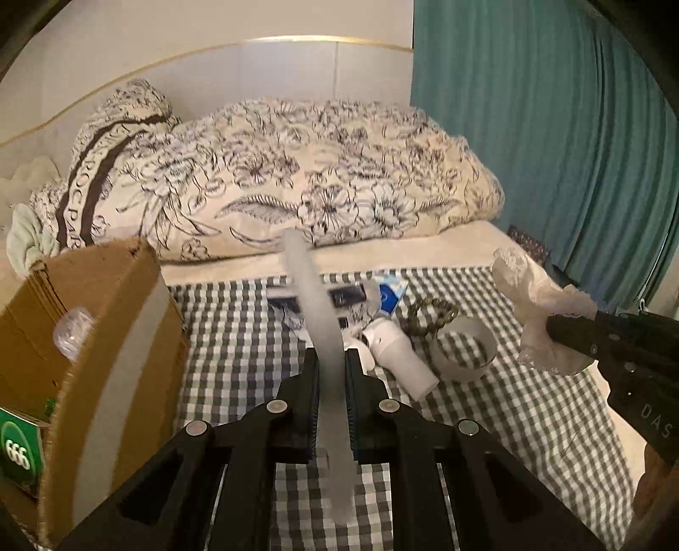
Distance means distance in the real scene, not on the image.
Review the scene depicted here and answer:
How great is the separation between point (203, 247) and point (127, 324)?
266 millimetres

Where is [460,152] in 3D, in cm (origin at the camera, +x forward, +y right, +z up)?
(54.1, 33.6, 35.5)

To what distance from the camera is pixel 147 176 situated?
0.342 m

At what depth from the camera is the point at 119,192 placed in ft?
1.072

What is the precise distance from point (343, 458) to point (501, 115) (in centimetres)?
157.7

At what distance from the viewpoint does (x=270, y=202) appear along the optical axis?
400 mm

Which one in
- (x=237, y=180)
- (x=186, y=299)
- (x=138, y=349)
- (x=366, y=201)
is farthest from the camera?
(x=366, y=201)

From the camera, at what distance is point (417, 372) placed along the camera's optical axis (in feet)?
0.822

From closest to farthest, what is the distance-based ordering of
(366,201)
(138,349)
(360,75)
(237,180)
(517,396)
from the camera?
(138,349), (517,396), (237,180), (366,201), (360,75)

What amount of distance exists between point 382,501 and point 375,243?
415 mm

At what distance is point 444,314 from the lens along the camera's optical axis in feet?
1.089

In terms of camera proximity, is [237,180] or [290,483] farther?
[237,180]

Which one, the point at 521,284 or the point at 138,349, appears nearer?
the point at 521,284

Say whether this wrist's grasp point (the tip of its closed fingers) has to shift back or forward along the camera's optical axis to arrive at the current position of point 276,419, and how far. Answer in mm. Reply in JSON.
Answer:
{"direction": "back", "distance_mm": 58}

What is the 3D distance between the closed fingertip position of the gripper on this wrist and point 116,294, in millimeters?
159

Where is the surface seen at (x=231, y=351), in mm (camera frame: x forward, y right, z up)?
(290, -116, -72)

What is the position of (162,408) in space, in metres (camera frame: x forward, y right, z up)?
(0.180, -0.148, -0.105)

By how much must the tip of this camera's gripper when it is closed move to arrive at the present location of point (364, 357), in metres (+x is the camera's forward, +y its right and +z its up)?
(0.129, 0.036, -0.033)

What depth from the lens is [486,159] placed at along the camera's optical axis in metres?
1.096

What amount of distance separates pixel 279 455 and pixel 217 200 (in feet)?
1.316

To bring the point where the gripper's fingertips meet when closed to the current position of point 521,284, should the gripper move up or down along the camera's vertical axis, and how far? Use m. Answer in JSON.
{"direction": "up", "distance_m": 0.038}

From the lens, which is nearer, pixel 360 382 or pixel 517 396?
pixel 360 382

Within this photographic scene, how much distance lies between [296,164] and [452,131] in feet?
3.376

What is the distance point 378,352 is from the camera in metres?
0.274

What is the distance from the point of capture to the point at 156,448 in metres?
0.152

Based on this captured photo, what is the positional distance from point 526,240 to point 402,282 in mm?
1687

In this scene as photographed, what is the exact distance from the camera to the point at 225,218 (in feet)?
1.256
